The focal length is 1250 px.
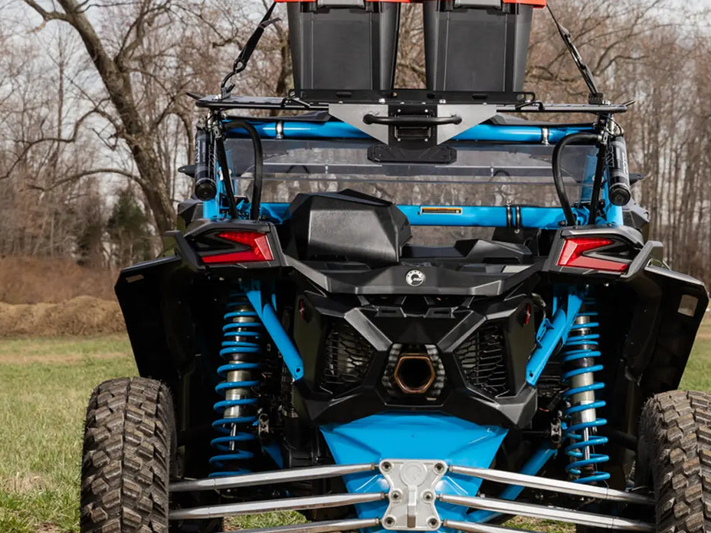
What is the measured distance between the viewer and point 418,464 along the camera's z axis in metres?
4.36

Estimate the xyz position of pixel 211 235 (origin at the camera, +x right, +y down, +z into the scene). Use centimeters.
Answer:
(-53, -11, 465)

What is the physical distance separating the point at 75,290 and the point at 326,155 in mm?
37536

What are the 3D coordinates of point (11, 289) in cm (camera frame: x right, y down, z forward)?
(-1087, 72, 3992)

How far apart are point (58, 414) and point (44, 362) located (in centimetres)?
919

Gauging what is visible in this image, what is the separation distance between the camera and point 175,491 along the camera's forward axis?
460 cm

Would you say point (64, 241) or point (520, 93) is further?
point (64, 241)

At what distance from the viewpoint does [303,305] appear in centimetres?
472

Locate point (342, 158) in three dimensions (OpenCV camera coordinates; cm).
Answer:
(-6, -51, 595)

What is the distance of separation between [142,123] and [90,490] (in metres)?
25.5

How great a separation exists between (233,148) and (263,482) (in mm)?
2124

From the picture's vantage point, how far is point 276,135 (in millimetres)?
5939

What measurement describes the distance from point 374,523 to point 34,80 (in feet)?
169

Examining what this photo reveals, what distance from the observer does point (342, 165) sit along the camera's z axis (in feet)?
19.5

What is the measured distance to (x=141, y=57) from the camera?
1095 inches

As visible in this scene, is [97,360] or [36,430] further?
[97,360]

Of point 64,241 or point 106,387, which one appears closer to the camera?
point 106,387

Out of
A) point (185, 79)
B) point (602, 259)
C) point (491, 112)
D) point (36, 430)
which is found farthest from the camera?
point (185, 79)

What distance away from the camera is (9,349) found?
969 inches

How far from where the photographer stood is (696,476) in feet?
14.5

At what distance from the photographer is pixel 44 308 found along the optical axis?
31.2m

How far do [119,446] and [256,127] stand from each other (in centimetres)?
202

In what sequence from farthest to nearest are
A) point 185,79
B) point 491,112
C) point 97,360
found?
point 185,79 > point 97,360 > point 491,112
